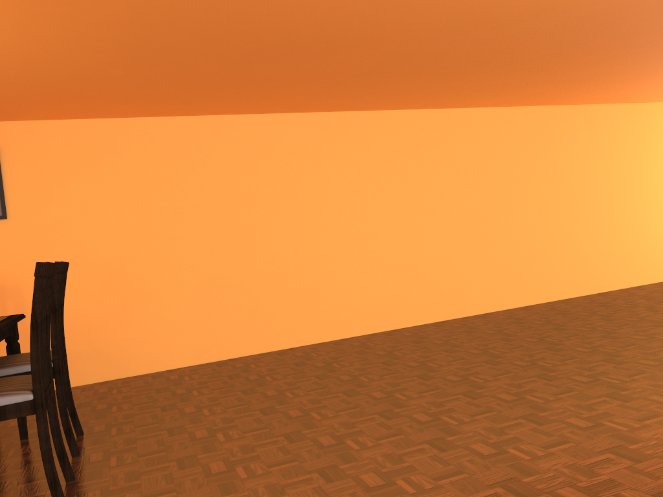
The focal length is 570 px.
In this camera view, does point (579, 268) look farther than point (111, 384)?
Yes

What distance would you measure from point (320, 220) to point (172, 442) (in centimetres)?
223

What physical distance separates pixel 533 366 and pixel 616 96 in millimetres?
3155

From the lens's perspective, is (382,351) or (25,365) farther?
(382,351)

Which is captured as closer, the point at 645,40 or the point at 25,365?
the point at 25,365

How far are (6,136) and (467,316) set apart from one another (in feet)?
11.7

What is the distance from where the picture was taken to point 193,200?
3.97 metres

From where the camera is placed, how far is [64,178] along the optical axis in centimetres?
369

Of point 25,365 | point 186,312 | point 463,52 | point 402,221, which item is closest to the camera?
point 25,365

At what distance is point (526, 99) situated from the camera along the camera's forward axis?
4.70 m

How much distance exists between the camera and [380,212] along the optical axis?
4.46 meters

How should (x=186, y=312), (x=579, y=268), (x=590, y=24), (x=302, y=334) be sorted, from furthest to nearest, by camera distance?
1. (x=579, y=268)
2. (x=302, y=334)
3. (x=186, y=312)
4. (x=590, y=24)

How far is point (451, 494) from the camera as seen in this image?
166cm

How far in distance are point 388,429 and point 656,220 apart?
14.5 feet

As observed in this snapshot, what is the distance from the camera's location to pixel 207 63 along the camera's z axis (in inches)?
114

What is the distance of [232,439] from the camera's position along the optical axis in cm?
234

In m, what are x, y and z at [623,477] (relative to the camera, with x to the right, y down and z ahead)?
(0.84, 0.66, 1.65)

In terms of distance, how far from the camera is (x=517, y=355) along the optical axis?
3220 millimetres

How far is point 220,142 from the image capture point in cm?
404

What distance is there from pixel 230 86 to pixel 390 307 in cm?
209

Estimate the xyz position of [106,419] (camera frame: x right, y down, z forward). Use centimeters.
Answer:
(-111, 85, 284)

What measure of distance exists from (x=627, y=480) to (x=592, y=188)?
4.08 m

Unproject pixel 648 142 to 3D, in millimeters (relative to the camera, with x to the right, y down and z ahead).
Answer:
(3015, -1013, 5462)
